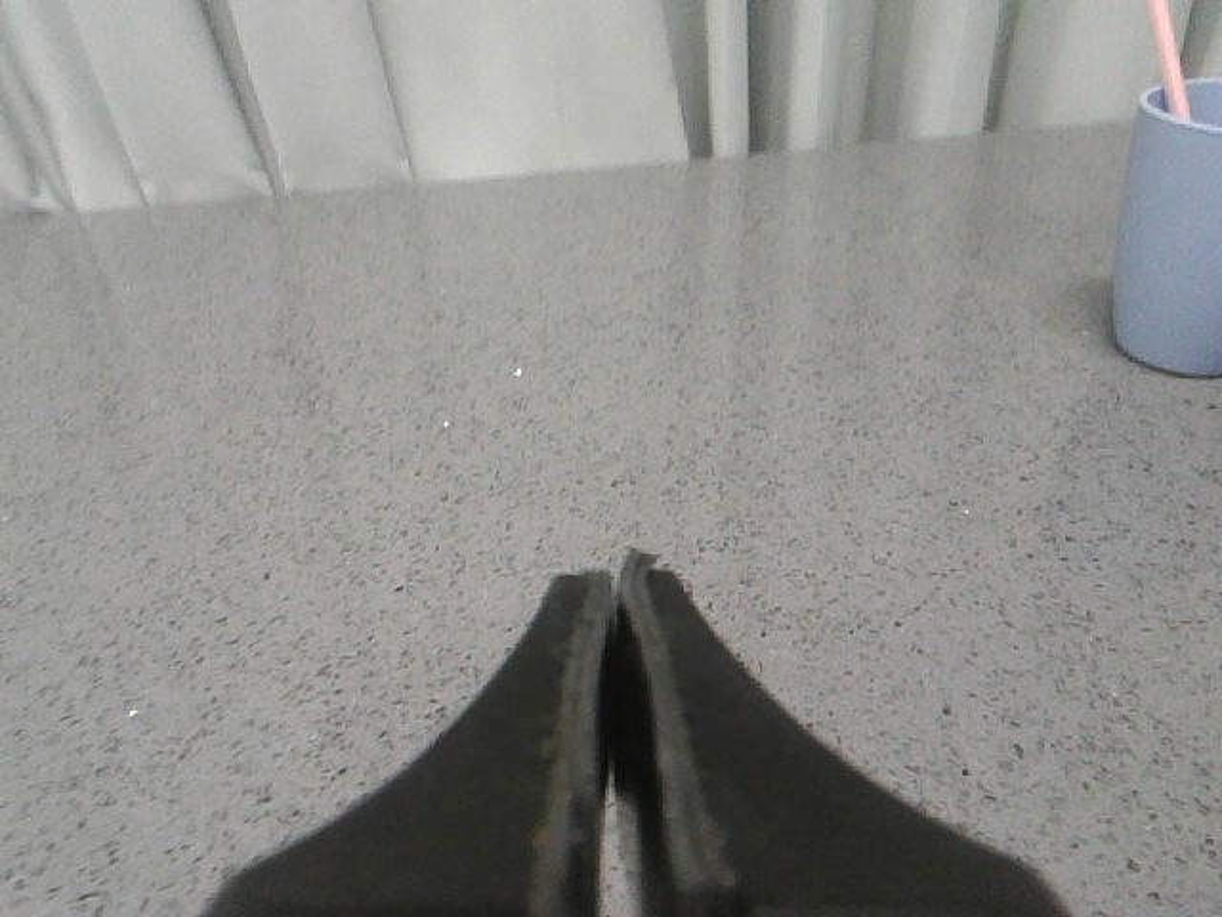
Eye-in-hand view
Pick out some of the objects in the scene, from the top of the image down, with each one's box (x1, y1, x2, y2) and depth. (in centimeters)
1. white curtain: [0, 0, 1157, 212], 61.3 cm
2. pink straw: [1146, 0, 1191, 120], 36.8 cm
3. light blue cup: [1113, 78, 1222, 376], 37.3 cm

